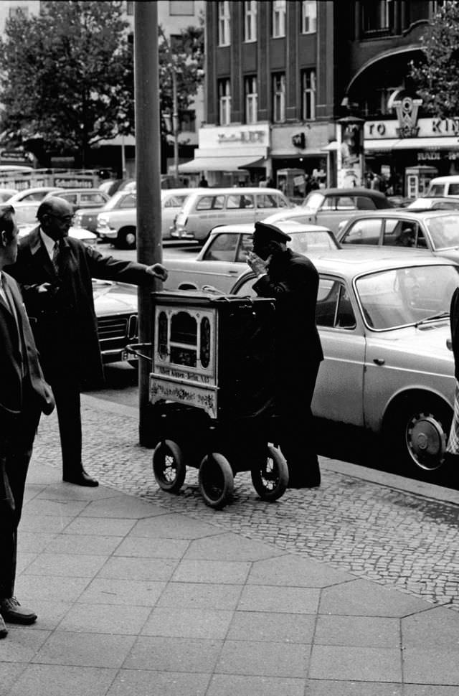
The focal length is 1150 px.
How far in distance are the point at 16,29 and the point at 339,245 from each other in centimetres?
4882

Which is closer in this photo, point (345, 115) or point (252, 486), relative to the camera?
point (252, 486)

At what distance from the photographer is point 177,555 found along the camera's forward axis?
6.01 meters

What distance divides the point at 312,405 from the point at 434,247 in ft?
24.8

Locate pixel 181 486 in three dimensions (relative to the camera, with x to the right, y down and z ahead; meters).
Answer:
(-0.31, 0.89, 7.39)

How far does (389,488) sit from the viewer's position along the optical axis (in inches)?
297

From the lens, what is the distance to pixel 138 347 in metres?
7.96

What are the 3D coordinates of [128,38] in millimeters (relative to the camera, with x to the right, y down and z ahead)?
(-5887, -18081, 67000)

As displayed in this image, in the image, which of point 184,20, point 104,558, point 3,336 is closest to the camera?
point 3,336

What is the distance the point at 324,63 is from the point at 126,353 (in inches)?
1813

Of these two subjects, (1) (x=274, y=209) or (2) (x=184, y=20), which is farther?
(2) (x=184, y=20)

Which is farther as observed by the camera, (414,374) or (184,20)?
(184,20)

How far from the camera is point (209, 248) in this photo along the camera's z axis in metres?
15.6

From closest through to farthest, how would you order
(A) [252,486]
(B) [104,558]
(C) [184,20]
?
(B) [104,558] < (A) [252,486] < (C) [184,20]

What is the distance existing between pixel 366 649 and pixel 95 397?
7.49 meters

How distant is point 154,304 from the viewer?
293 inches

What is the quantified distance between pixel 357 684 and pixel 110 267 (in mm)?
3798

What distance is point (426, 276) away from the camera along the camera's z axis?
9.35m

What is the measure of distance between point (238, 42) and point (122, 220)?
26367mm

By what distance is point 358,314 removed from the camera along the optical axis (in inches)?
355

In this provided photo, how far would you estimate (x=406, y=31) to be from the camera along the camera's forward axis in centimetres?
4950

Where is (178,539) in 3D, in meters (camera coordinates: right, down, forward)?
(-0.28, 1.06, 6.31)

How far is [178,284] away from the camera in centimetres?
1480
